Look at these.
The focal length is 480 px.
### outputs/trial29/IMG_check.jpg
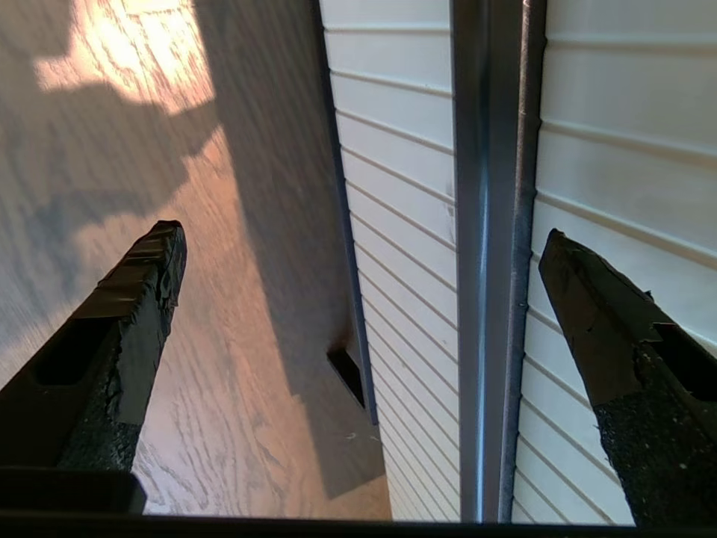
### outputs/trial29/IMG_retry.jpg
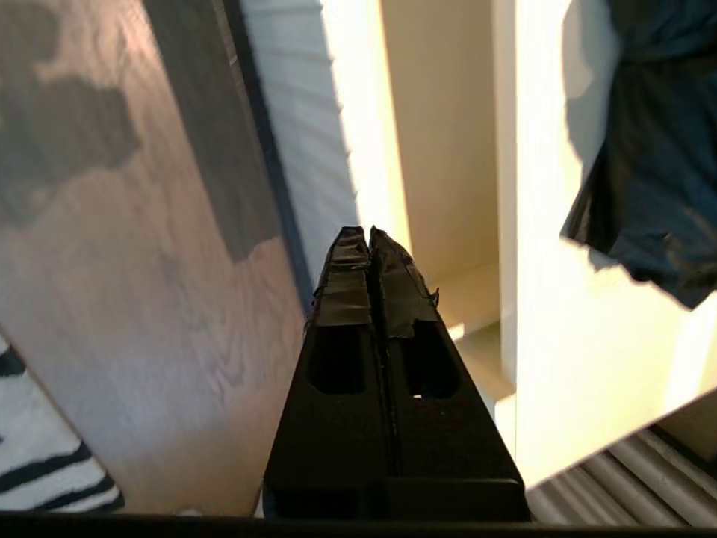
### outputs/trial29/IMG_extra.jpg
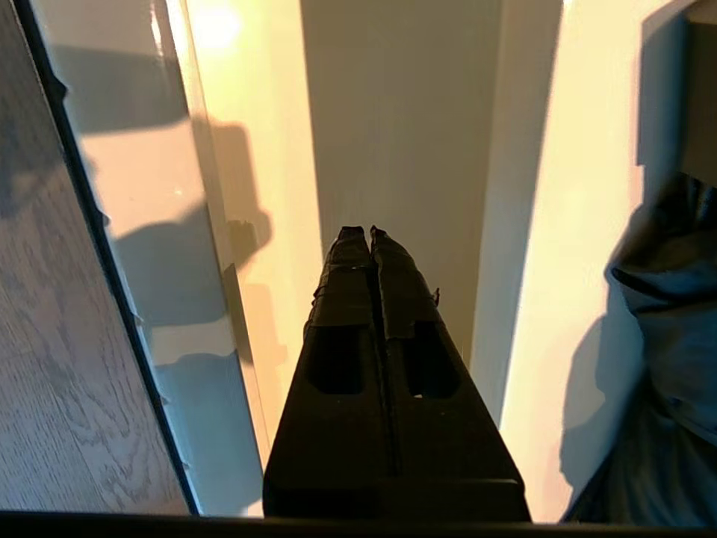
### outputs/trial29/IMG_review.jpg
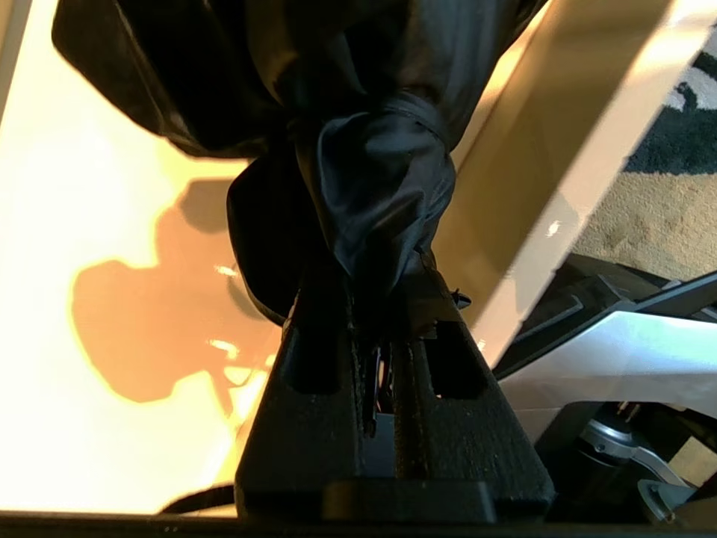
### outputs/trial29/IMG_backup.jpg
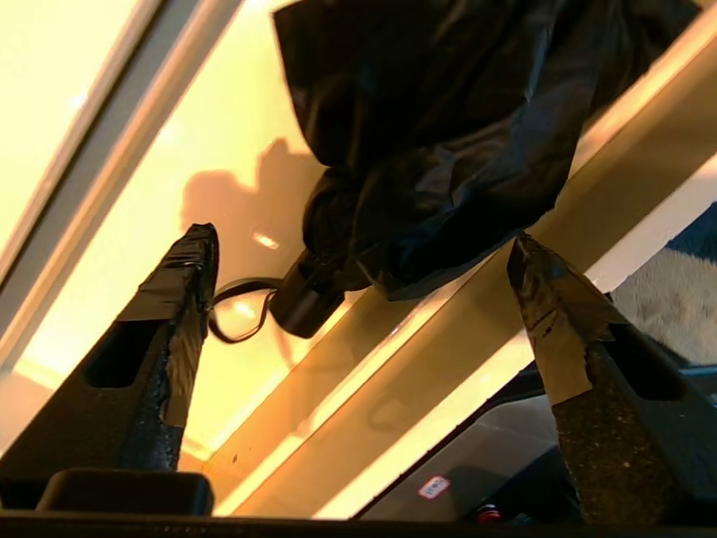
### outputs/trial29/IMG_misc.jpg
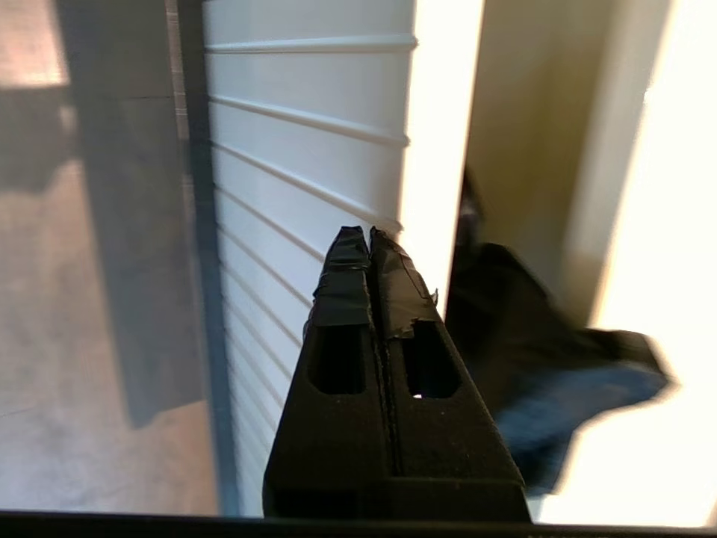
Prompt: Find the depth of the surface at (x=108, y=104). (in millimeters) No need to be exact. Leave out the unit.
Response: 433

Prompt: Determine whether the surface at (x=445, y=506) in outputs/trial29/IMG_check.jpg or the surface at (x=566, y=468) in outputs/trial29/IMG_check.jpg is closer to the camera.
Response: surface at (x=566, y=468) in outputs/trial29/IMG_check.jpg

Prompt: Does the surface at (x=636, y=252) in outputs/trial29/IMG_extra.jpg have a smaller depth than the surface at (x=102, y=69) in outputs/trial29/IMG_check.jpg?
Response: yes

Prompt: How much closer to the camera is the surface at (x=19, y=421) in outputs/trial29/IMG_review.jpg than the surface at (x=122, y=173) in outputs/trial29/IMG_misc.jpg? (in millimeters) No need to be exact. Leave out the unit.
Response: 190

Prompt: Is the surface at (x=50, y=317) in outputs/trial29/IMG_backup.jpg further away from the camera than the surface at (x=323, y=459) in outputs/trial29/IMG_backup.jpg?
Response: yes

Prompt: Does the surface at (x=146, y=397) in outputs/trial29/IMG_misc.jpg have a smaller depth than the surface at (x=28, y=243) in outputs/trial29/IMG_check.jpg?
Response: no

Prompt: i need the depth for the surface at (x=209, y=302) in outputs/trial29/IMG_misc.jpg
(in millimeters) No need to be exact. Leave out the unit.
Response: 563

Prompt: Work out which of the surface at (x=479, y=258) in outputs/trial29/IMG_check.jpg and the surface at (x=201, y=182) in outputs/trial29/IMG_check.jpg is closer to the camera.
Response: surface at (x=479, y=258) in outputs/trial29/IMG_check.jpg

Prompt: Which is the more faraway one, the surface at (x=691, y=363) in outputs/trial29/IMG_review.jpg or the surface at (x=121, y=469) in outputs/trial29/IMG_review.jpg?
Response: surface at (x=691, y=363) in outputs/trial29/IMG_review.jpg

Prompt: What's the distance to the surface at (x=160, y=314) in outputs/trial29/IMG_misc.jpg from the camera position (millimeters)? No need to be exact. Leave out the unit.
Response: 534

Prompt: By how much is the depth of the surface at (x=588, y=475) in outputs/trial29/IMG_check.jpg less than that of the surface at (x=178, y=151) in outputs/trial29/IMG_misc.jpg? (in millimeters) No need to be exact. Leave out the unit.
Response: 310

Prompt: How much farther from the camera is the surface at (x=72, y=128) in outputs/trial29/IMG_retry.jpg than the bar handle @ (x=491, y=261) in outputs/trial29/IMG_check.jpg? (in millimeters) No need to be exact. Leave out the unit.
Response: 361

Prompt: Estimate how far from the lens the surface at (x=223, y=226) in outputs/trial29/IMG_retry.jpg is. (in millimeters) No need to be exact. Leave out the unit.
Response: 656

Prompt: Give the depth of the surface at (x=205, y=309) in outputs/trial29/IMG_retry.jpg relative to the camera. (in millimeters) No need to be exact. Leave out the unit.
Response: 695

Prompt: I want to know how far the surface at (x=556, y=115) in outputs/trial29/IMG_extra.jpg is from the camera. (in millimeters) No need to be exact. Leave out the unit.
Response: 118

